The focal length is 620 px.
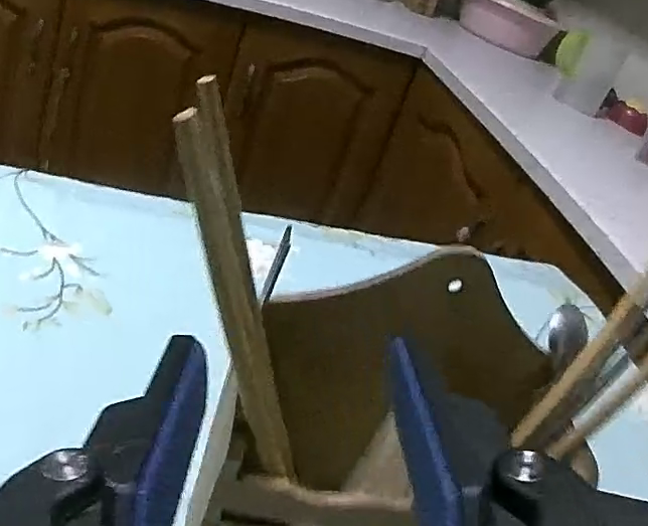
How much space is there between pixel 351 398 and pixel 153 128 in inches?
41.71

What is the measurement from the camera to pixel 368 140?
1.307m

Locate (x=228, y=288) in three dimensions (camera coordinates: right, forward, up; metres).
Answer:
(-0.025, 0.163, -0.007)

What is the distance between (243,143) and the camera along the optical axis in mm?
1260

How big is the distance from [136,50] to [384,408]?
40.36 inches

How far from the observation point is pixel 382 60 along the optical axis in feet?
3.947

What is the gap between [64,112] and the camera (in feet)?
3.725

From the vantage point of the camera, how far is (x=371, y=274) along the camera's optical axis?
1.745ft

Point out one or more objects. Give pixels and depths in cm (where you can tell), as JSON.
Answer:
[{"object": "spoon", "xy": [567, 331], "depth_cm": 26.6}, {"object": "fork", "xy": [278, 260]}]

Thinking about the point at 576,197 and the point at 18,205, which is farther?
the point at 576,197

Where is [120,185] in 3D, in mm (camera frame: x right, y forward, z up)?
(-433, 1265, 160)

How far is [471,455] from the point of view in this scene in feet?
0.289

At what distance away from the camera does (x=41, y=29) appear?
1024mm

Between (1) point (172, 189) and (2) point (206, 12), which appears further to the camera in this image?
(1) point (172, 189)

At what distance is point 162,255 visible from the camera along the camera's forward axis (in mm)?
460

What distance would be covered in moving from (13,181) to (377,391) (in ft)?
1.181

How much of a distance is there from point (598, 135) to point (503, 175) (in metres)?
0.327

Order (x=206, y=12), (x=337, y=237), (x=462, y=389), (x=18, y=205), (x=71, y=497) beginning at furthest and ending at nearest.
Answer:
(x=206, y=12)
(x=337, y=237)
(x=18, y=205)
(x=462, y=389)
(x=71, y=497)
